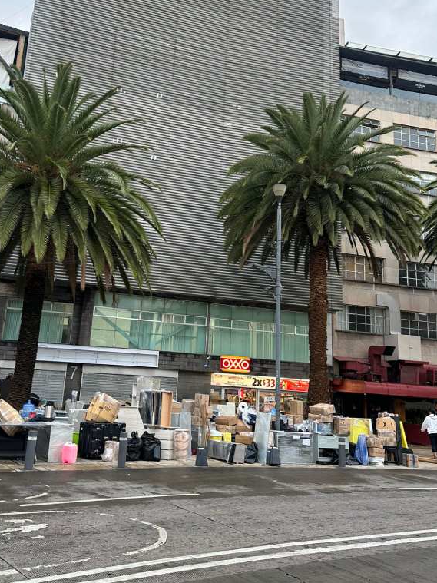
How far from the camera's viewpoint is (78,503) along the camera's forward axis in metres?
9.01

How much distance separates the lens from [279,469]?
1625 cm

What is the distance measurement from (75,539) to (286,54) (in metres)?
36.9

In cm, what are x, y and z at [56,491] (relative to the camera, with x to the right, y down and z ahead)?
(-284, 348, 1008)

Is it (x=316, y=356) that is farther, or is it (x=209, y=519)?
(x=316, y=356)

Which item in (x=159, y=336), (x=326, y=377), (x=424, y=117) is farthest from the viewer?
(x=424, y=117)

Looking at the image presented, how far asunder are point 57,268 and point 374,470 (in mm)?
19174

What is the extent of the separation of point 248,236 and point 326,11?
22.8 meters

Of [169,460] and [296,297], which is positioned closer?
[169,460]

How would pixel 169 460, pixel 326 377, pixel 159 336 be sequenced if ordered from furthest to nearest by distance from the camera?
pixel 159 336 → pixel 326 377 → pixel 169 460

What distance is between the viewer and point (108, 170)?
20357mm

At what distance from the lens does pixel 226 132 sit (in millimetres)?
35495

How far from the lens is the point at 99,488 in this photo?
10.7 m

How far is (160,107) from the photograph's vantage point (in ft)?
112

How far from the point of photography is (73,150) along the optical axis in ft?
61.8

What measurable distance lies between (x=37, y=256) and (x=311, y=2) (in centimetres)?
3177

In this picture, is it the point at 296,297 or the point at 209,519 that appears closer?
the point at 209,519

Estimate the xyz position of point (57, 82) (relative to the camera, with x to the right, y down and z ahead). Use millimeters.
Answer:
(-5675, -7351, 19411)

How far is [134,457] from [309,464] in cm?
559

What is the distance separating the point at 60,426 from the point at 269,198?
47.5 ft

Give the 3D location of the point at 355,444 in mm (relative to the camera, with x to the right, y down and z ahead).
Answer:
(4470, 4993, 19317)

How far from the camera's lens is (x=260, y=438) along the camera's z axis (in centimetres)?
1760

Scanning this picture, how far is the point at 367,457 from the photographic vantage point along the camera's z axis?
63.1 ft
